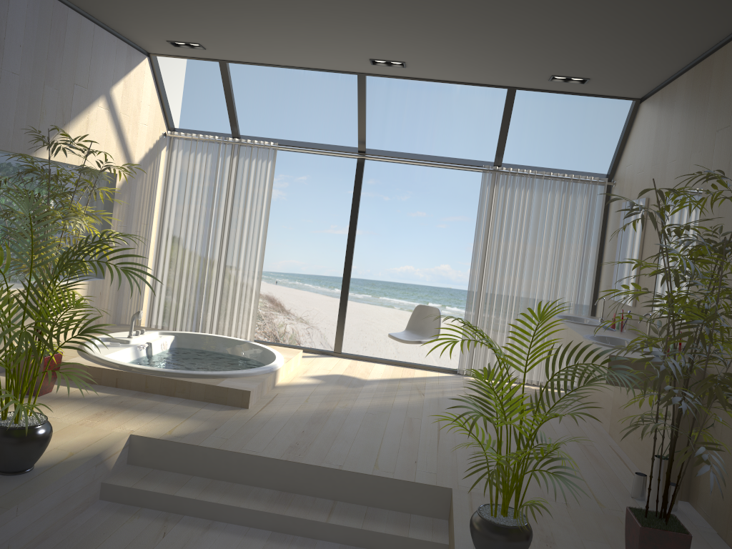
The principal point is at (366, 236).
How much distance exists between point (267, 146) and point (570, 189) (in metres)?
3.04

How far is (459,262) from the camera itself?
1650 cm

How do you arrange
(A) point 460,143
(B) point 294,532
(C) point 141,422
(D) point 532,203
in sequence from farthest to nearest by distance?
1. (A) point 460,143
2. (D) point 532,203
3. (C) point 141,422
4. (B) point 294,532

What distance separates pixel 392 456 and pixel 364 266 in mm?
12986

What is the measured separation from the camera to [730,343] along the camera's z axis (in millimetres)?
2564

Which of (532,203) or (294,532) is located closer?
(294,532)

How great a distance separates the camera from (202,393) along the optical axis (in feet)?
14.4

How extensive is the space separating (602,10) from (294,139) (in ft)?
43.3

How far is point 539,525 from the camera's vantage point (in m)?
3.06

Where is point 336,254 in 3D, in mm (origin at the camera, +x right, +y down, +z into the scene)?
(-783, 483, 16694)

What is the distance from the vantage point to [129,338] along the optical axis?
5414 millimetres

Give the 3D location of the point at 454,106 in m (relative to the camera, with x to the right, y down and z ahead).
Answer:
(2.33, -3.40, 16.57)

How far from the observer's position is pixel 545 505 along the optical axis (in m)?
3.32

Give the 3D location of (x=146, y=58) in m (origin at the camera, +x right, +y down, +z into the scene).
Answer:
(-2.09, -1.70, 6.05)

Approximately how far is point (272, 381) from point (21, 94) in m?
2.75

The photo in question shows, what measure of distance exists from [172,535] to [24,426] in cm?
87

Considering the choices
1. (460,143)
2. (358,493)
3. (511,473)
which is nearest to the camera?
(511,473)

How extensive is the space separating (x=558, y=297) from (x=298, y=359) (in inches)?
101

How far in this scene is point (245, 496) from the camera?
3.38 m

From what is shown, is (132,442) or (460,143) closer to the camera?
(132,442)

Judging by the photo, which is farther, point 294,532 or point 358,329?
point 358,329

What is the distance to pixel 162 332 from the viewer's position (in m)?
5.87

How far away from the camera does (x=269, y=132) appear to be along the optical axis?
53.2 feet
